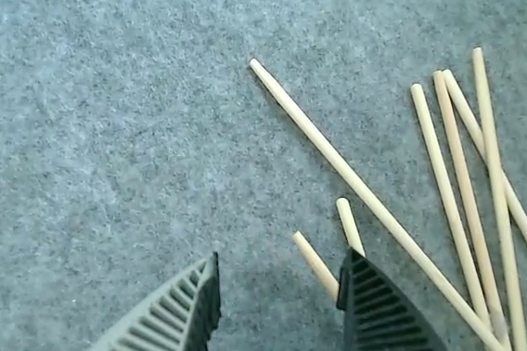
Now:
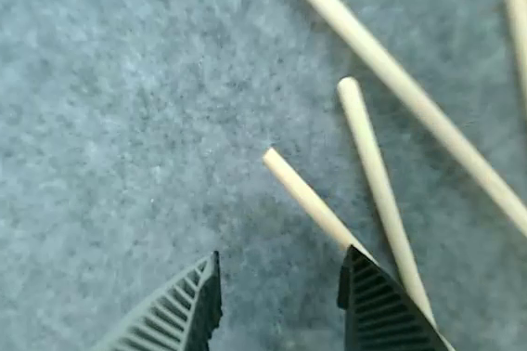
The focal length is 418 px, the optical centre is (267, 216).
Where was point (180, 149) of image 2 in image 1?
[233, 230]
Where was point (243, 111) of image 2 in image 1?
[276, 211]
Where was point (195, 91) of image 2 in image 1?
[247, 195]
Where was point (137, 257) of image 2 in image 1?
hidden
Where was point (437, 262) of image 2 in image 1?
hidden
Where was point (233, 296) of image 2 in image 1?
[258, 344]
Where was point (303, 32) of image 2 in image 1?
[316, 169]
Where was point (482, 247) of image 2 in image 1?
[433, 324]
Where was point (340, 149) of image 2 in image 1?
[336, 244]
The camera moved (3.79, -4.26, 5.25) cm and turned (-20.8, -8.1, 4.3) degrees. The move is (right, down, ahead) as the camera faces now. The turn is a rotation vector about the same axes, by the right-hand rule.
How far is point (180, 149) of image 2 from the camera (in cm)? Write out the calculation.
Match in image 1: (233, 230)
Lens distortion: small
Corrected for the turn = (233, 230) rotated by (20.8, 8.1, -4.3) degrees = (288, 73)
Shift in x = 288 − 180 = 108 px
Pixels from centre = 288 − 267 = 21 px
Depth = (focal length × move right − pixels from centre × move ahead) / shift = (418 × 3.79 − 21 × 5.25) / 108 = (1584.22 − 110.25) / 108 = 1473.97 / 108 = 13.6 cm
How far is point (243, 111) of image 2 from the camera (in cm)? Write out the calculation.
Match in image 1: (276, 211)
Lens distortion: small
Corrected for the turn = (276, 211) rotated by (20.8, 8.1, -4.3) degrees = (333, 47)
Shift in x = 333 − 243 = 90 px
Pixels from centre = 333 − 267 = 66 px
Depth = (focal length × move right − pixels from centre × move ahead) / shift = (418 × 3.79 − 66 × 5.25) / 90 = (1584.22 − 346.5) / 90 = 1237.72 / 90 = 13.8 cm
